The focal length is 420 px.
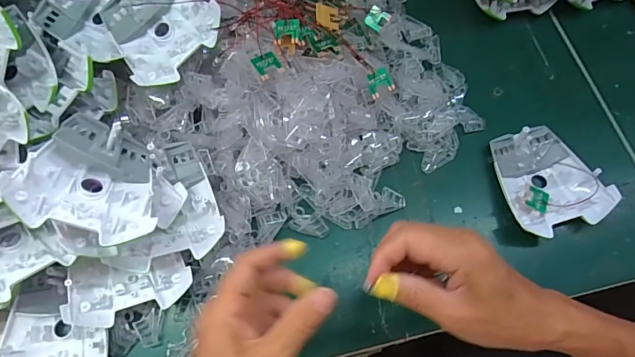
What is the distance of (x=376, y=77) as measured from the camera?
426 millimetres

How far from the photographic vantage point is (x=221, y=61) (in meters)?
0.39

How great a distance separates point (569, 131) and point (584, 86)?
0.230 ft

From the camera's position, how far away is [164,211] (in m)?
0.37

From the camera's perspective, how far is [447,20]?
20.77 inches

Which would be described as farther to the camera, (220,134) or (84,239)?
(220,134)

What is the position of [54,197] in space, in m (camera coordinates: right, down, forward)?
(-0.199, 0.015, 0.314)

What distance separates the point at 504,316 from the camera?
26.1cm

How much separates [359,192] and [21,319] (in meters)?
0.33

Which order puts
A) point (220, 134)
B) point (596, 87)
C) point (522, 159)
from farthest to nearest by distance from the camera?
point (596, 87) → point (522, 159) → point (220, 134)

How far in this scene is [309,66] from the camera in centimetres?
40.8

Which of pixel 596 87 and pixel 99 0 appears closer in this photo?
pixel 99 0

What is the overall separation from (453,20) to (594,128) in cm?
20.7

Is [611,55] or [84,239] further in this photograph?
[611,55]

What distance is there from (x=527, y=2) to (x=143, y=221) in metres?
0.51

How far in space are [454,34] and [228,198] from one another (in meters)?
0.34

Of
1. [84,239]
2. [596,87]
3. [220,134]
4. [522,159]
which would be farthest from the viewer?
[596,87]

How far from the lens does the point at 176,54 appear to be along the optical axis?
394 millimetres

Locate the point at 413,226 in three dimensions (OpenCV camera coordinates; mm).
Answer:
(65, 32, 279)

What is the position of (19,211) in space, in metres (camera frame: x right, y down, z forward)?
(-0.204, 0.023, 0.284)

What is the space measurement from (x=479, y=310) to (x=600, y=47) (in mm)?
414

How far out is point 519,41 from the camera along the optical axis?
50.8 cm

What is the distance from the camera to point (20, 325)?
0.37 m
